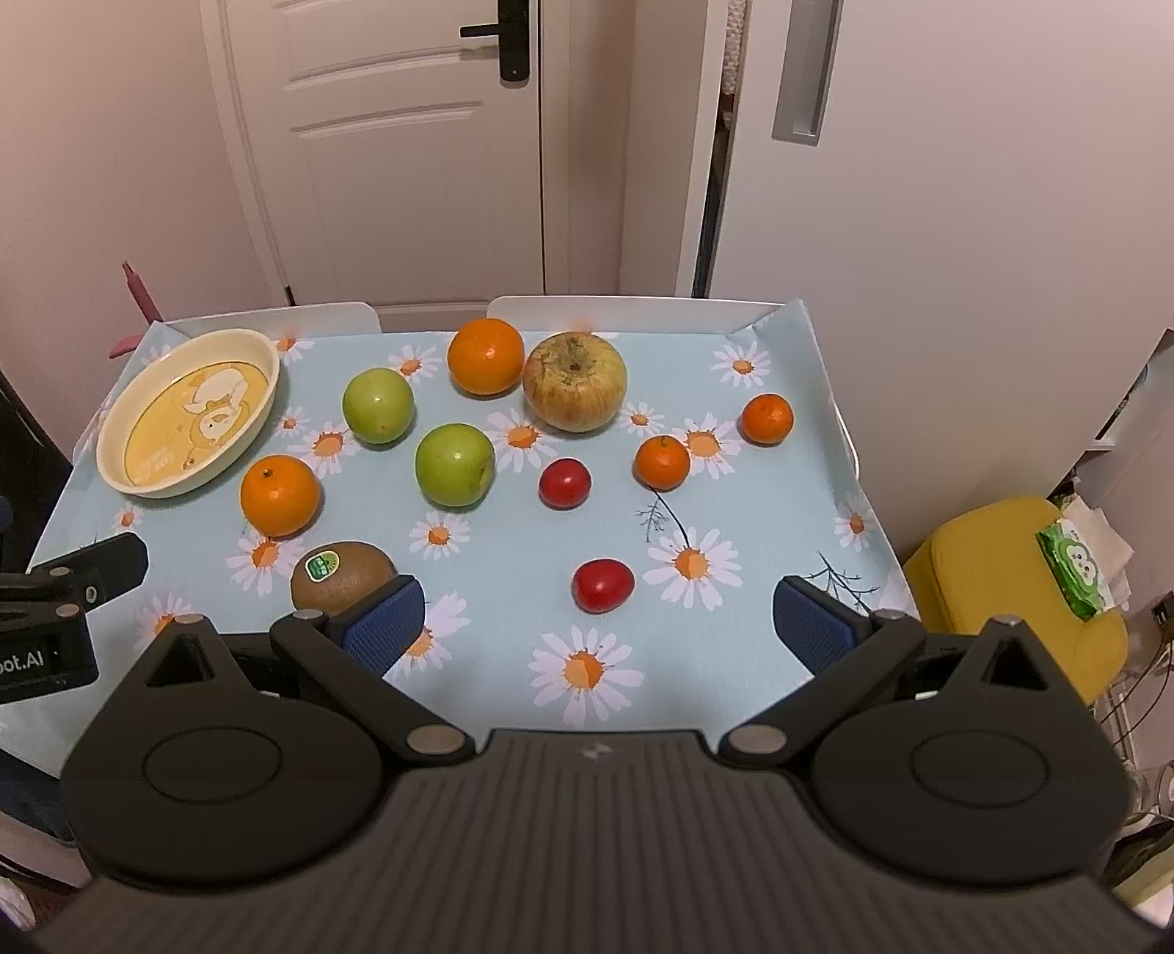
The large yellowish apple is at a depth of 36.8 cm.
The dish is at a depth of 40.9 cm.
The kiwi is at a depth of 27.8 cm.
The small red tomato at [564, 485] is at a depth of 34.7 cm.
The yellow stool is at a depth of 68.4 cm.
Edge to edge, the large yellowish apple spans 7.3 cm.
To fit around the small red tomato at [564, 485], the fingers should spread 3.3 cm.
